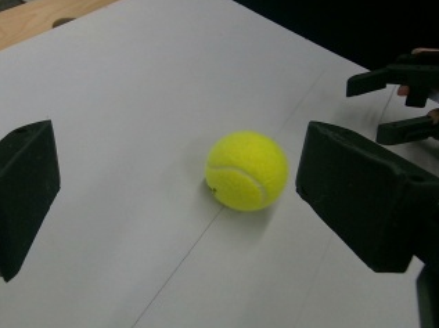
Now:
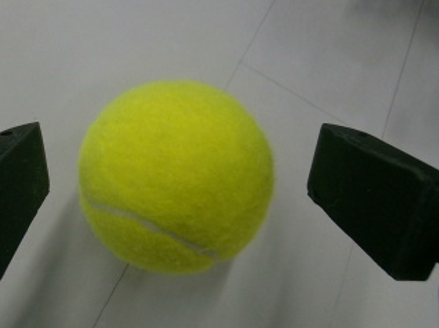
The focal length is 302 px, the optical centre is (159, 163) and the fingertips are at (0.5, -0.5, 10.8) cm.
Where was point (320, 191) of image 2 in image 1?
[307, 188]
